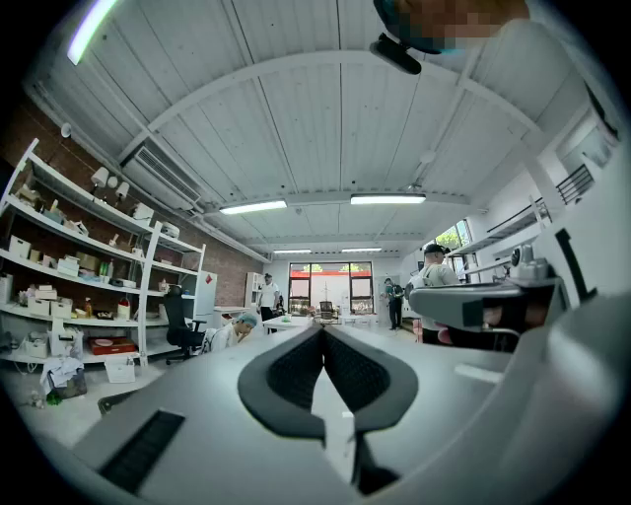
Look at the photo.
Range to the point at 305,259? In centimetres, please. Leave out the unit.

568.7

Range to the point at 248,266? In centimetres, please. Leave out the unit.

514.8

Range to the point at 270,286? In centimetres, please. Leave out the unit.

367.6

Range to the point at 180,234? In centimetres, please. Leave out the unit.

246.3

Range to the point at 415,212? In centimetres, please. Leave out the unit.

300.1

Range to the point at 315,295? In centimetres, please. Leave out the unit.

543.3

